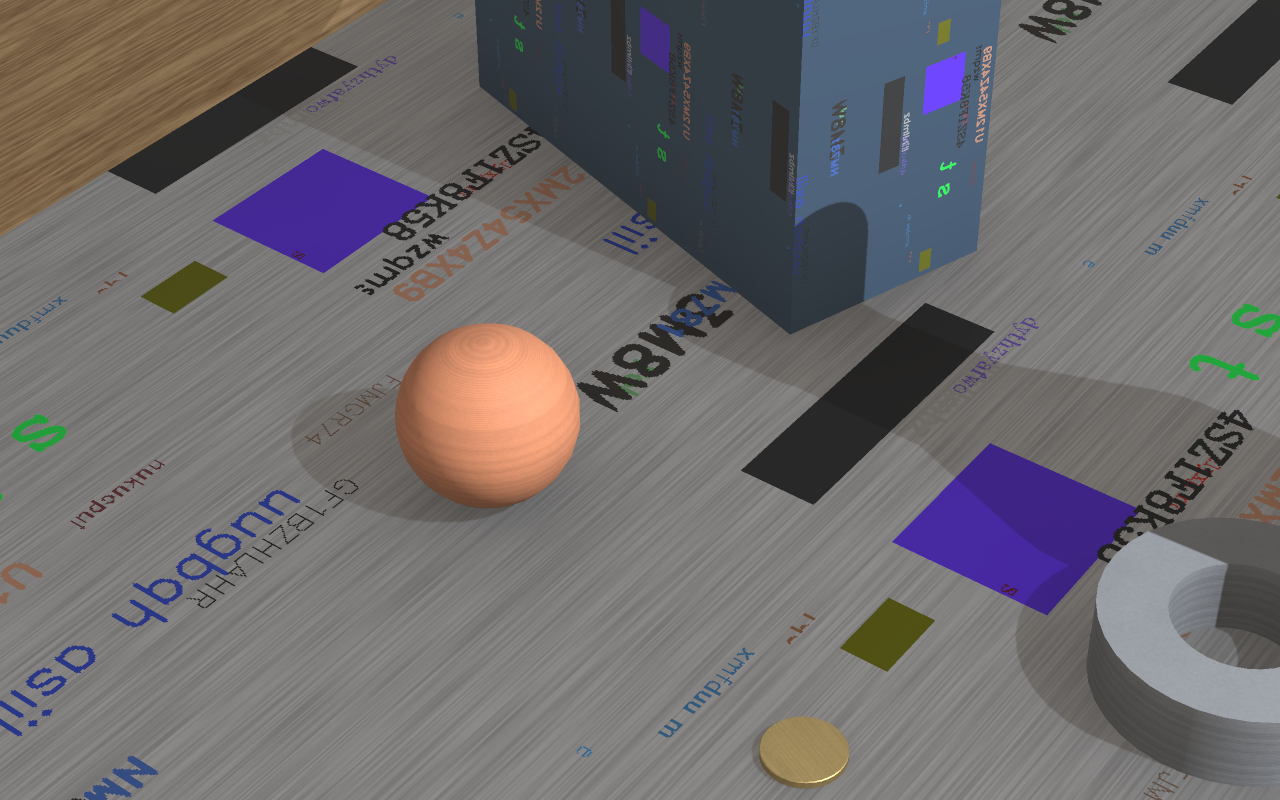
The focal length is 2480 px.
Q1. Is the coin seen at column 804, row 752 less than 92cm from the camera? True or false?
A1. true

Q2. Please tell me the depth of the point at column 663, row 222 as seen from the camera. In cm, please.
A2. 66.4

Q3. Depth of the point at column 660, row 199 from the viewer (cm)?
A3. 66.0

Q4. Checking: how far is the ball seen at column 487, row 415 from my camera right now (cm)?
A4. 55.2

